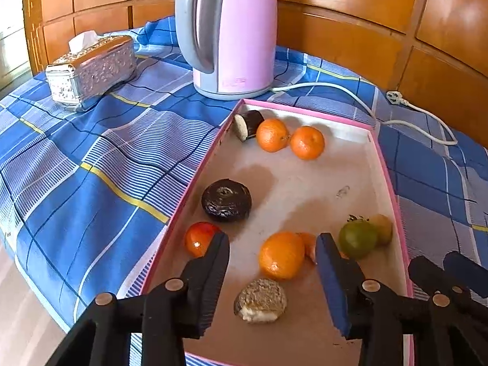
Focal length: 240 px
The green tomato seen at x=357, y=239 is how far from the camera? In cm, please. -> 18.5 centimeters, roughly.
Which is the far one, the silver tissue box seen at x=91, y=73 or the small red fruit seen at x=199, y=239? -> The silver tissue box is the farther one.
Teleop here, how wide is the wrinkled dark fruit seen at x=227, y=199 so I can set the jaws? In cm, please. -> Approximately 4.4 centimeters.
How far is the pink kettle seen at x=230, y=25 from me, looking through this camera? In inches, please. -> Maybe 11.5 inches.
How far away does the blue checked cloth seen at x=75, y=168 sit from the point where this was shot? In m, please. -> Looks like 0.234 meters.
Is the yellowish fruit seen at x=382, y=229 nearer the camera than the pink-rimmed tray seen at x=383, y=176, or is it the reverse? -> The yellowish fruit, it seems.
